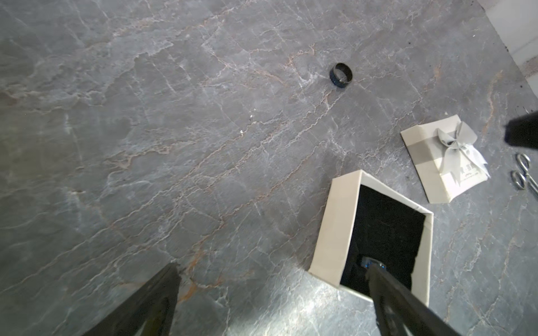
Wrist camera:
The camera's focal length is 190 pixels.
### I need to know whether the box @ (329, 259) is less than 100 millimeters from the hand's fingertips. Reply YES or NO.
YES

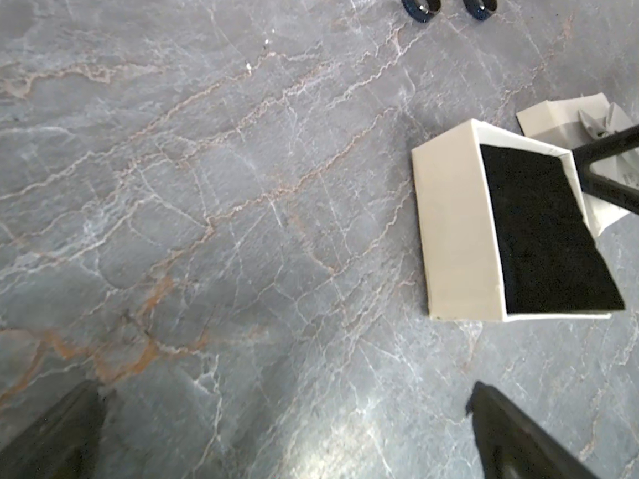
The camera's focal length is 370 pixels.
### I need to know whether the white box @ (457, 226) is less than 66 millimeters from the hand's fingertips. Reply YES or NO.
NO

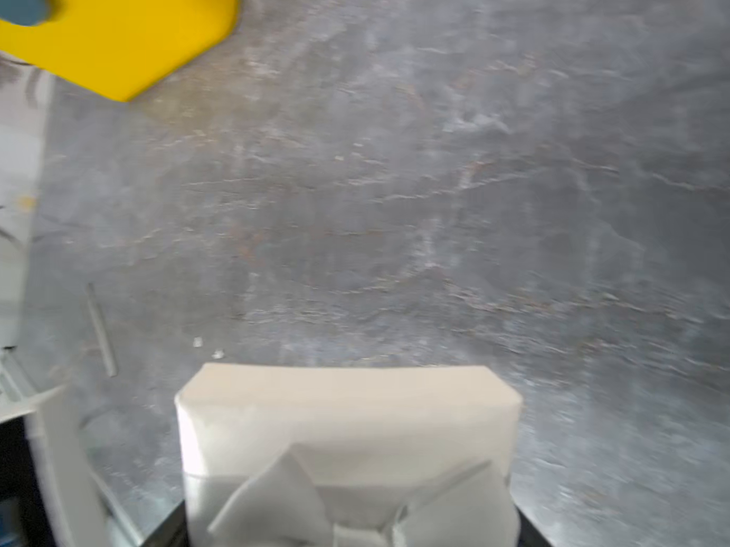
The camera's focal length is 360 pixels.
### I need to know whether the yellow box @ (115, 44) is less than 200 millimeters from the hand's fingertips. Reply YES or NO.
NO

